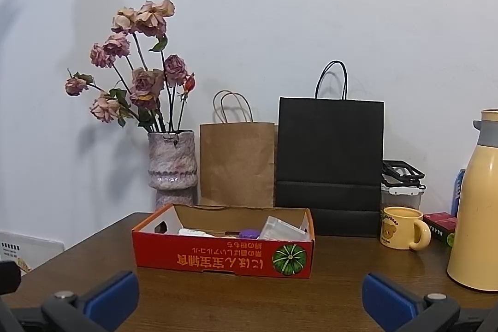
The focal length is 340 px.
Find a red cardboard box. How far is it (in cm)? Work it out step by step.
Location: (157, 244)
Endpoints: (132, 237), (314, 243)
Apparent size = sqrt((314 - 132)^2 + (243 - 237)^2) = 182 px
Real size ≈ 32.8 cm
Distance from the camera = focal length * real size / apparent size = 340 * 32.8 / 182 = 61.3 cm
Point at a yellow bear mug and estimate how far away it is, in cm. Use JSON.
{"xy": [403, 227], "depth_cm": 70.7}
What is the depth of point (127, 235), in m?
0.793
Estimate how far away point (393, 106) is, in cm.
84.8
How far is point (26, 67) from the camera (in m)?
1.013
